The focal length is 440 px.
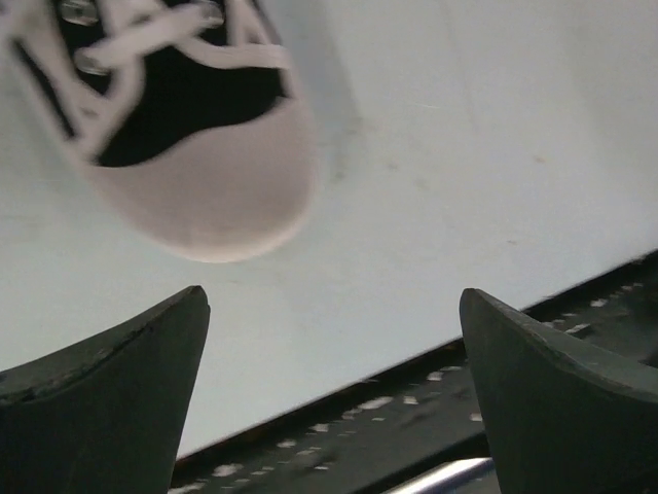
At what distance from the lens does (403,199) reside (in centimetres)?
21.7

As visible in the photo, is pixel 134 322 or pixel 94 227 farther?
pixel 94 227

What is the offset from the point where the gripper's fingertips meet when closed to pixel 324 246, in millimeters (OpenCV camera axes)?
(-2, -18, 63)

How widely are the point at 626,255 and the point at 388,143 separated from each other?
0.493 ft

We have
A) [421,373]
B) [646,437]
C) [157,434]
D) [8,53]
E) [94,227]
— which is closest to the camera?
[646,437]

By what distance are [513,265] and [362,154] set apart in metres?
0.099

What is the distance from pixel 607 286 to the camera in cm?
23.9

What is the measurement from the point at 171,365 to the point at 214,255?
0.207ft

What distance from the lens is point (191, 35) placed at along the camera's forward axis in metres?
0.152

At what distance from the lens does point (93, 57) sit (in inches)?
5.85

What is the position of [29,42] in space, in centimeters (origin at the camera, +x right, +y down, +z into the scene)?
(-9.9, -6.7, 14.6)

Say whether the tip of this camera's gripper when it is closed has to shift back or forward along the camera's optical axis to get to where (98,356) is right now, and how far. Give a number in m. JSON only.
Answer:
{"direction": "back", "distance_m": 0.059}

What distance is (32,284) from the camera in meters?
0.191

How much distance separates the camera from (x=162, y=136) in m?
0.159

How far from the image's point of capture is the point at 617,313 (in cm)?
24.0

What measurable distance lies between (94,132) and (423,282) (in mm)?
157

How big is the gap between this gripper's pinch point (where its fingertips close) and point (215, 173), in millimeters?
63

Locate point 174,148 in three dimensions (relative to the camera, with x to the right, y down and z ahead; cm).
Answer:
(-5.6, -3.6, 16.1)

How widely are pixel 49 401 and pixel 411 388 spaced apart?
183mm

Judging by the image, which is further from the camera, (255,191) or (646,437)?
(255,191)

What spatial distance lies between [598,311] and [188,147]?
22.5cm

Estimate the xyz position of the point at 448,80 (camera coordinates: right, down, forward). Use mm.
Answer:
(59, -82, 217)

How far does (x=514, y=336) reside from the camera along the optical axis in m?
0.103

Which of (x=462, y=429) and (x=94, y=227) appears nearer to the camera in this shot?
(x=94, y=227)

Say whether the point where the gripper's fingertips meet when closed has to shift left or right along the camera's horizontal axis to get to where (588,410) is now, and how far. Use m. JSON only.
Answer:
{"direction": "right", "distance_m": 0.044}

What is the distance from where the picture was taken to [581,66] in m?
0.228

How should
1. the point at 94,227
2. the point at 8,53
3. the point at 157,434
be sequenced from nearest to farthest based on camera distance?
the point at 157,434 → the point at 8,53 → the point at 94,227
